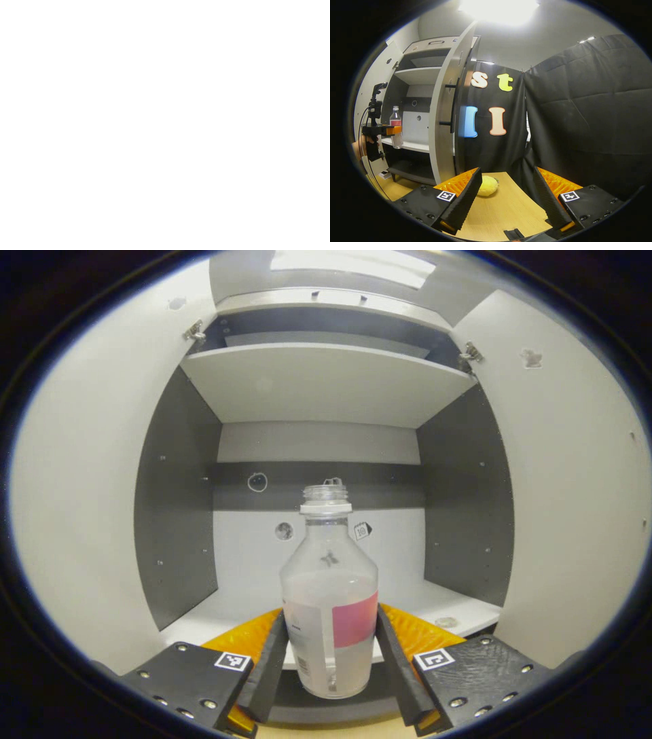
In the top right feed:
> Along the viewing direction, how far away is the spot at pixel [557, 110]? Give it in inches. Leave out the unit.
26.5
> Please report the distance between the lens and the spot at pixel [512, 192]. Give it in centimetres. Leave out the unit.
59.6
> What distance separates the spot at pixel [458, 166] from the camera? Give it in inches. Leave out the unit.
16.4
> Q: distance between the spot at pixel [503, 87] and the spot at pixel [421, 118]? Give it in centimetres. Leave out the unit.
84.7
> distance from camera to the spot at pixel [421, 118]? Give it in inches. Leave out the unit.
26.5
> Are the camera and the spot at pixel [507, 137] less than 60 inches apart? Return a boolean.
True
